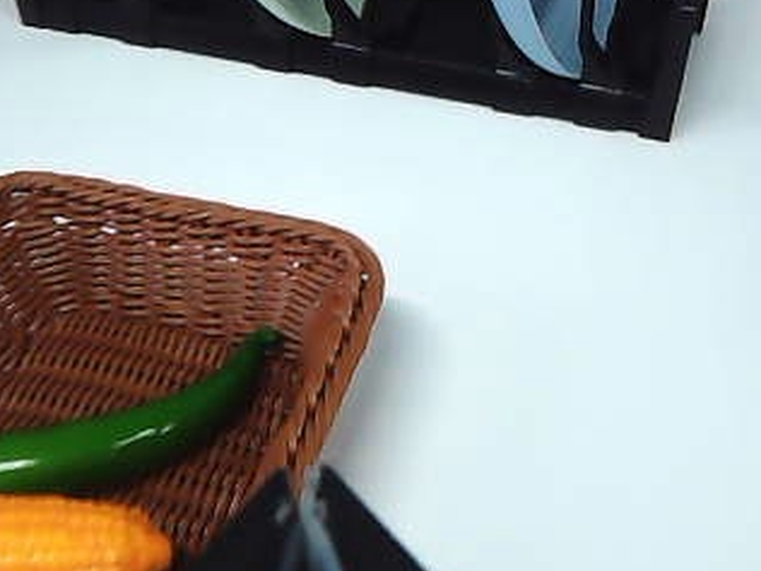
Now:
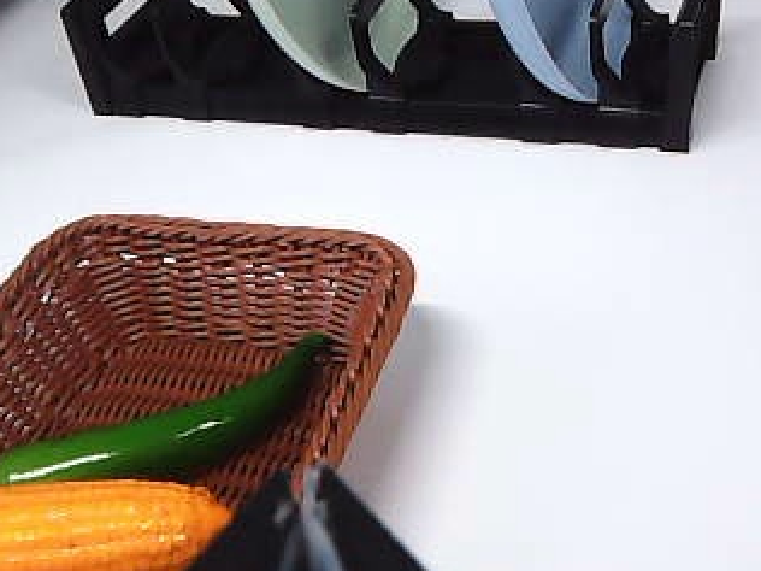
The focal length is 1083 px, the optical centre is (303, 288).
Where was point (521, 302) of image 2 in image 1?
[485, 299]
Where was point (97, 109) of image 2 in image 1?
[26, 19]
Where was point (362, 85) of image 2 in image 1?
[326, 30]
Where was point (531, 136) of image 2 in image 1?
[503, 104]
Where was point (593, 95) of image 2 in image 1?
[576, 70]
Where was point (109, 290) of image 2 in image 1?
[38, 255]
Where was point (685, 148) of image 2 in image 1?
[666, 136]
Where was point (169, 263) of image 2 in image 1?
[109, 233]
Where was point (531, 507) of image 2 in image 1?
[487, 541]
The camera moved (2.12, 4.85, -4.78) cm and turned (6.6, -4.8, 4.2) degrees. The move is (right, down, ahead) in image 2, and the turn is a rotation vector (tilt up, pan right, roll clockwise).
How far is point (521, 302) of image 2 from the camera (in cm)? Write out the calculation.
In image 1: (485, 299)
Lens distortion: small
Corrected for the turn = (485, 299) rotated by (-6.6, 4.8, -4.2) degrees = (587, 409)
Disparity in y = 409 - 302 = 107 px
Pixels from centre = 409 - 288 = 121 px
Depth = (focal length * move down - pixels from centre * move ahead) / disparity = (1083 * 4.85 - 121 * (-4.78)) / 107 = (5252.55 - (-578.38)) / 107 = 5830.93 / 107 = 54.5 cm
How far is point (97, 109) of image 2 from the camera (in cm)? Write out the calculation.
In image 1: (26, 19)
Lens distortion: small
Corrected for the turn = (26, 19) rotated by (-6.6, 4.8, -4.2) degrees = (112, 169)
Disparity in y = 169 - 109 = 60 px
Pixels from centre = 169 - 288 = -119 px
Depth = (focal length * move down - pixels from centre * move ahead) / disparity = (1083 * 4.85 - (-119) * (-4.78)) / 60 = (5252.55 - 568.82) / 60 = 4683.73 / 60 = 78.1 cm
